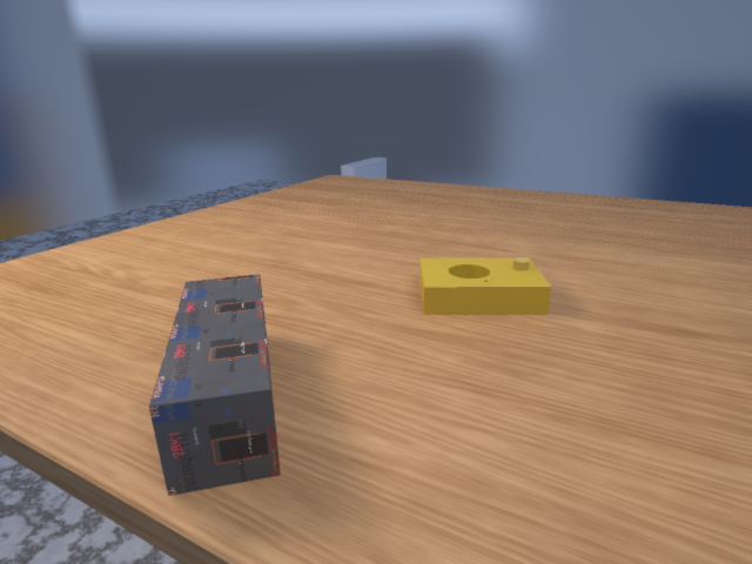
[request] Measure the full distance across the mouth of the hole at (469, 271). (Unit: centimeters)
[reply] 4.8 centimeters
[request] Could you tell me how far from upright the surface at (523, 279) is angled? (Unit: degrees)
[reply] 90 degrees
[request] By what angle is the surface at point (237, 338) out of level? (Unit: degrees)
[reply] 0 degrees
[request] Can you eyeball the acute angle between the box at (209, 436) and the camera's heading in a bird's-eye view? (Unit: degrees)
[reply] 13 degrees
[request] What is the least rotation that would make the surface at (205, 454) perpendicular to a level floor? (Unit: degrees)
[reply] 0 degrees
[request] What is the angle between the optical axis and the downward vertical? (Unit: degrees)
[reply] 69 degrees
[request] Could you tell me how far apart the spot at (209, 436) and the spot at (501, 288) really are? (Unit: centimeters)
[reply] 34.5 centimeters
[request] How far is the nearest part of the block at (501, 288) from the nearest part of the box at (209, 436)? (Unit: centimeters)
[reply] 17.1 centimeters
